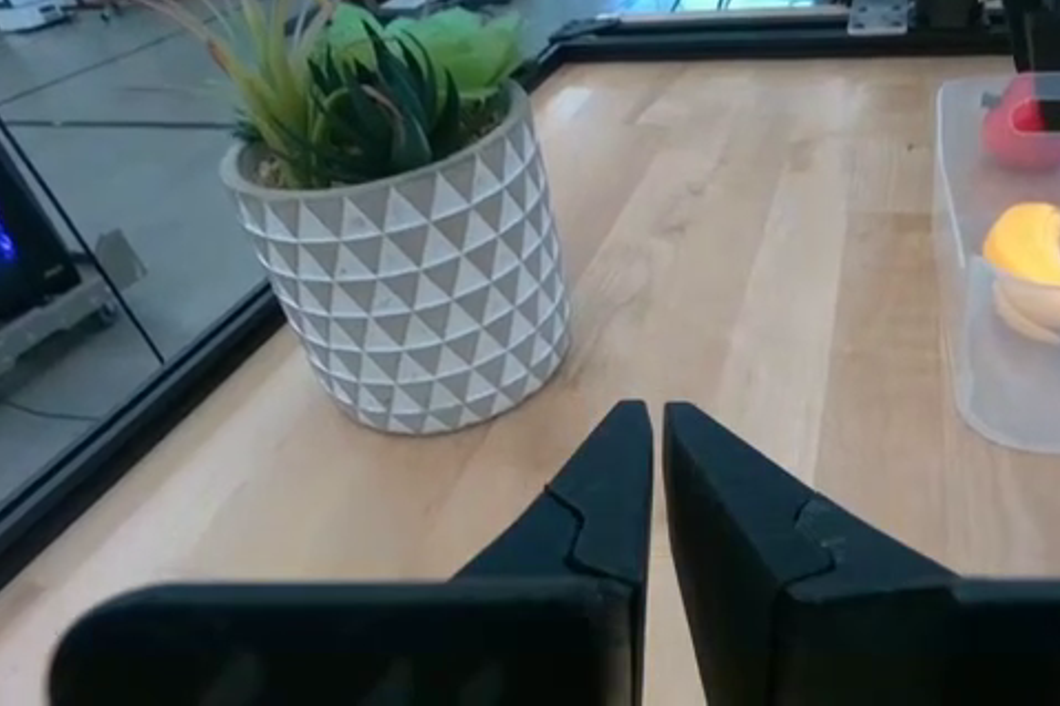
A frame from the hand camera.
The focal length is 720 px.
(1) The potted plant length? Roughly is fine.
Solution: 7 in
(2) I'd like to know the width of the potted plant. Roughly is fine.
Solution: 5 in
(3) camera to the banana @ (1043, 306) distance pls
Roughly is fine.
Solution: 10 in
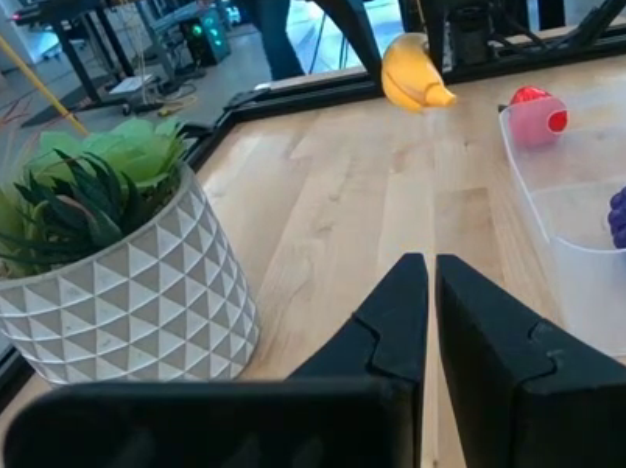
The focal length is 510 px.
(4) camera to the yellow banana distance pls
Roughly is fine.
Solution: 11 in
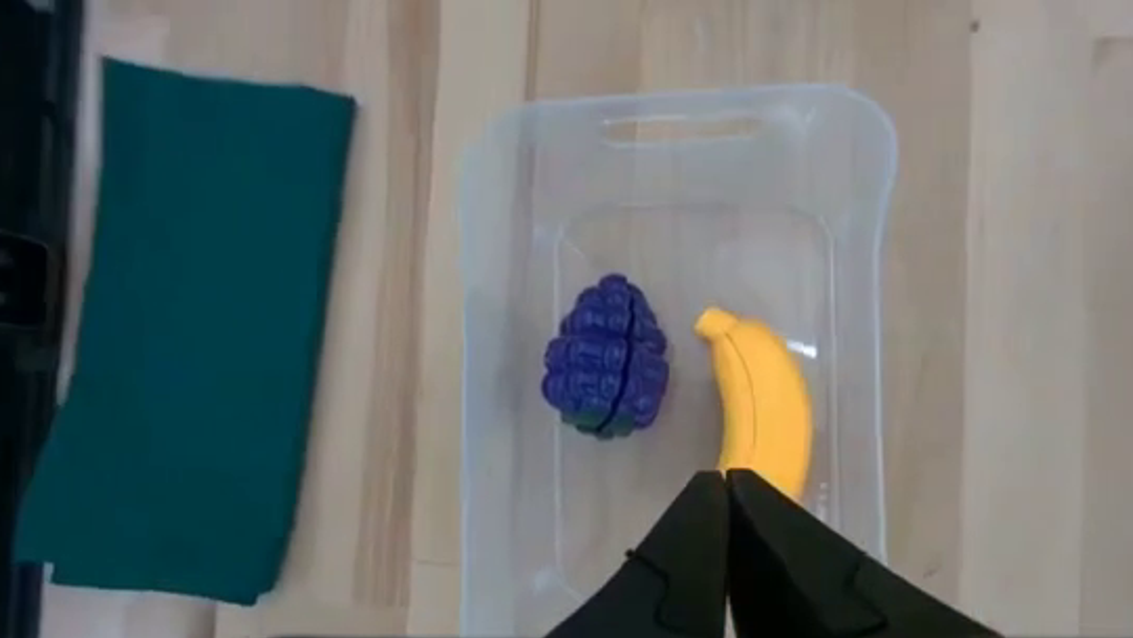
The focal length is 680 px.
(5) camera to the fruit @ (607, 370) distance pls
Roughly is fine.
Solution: 10 in
